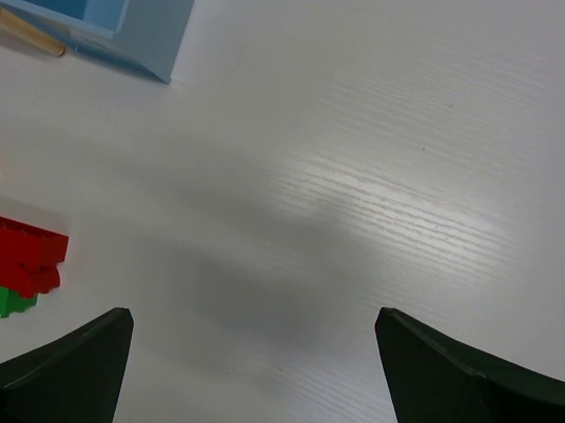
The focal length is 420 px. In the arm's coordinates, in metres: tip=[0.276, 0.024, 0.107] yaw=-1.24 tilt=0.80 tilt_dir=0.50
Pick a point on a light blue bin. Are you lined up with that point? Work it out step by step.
Light blue bin: pixel (134, 36)
Spot straight below the gripper: (287, 277)
Gap right in the picture ≈ -0.074 m
Gap up in the picture ≈ 0.132 m
Picture right, in the arm's axes = (cos(yaw), sin(yaw)) = (cos(-1.24), sin(-1.24)) = (0.325, -0.946)
Picture up, in the arm's axes = (-sin(yaw), cos(yaw)) = (0.946, 0.325)
Move = gap right × picture right + gap up × picture up = -0.074 × (0.325, -0.946) + 0.132 × (0.946, 0.325) = (0.101, 0.113) m
Target = tip + move = (0.276, 0.024) + (0.101, 0.113) = (0.377, 0.137) m
Length of the move = √(0.101² + 0.113²) = 0.152 m
Lined up (within 0.02 m)? 0.152 ≥ 0.02, so no
